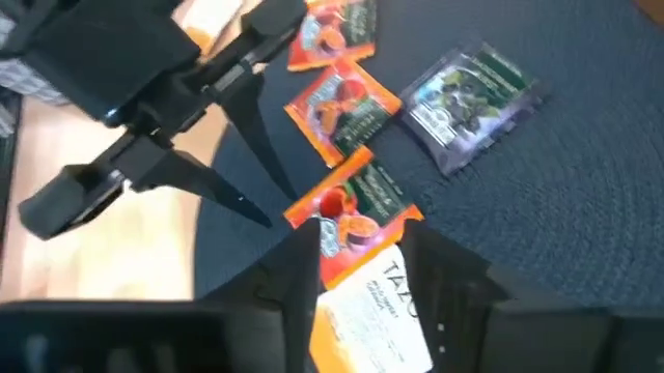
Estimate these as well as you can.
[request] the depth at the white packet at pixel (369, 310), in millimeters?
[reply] About 195 millimeters.
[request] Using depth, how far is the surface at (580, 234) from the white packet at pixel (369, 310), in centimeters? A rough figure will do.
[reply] About 12 centimeters.
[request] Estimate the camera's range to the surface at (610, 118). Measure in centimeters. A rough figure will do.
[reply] About 17 centimeters.
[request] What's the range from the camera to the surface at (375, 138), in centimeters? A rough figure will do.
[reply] About 23 centimeters.
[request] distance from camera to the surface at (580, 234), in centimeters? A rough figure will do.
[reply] About 16 centimeters.
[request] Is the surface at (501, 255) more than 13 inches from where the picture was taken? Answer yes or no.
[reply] No.
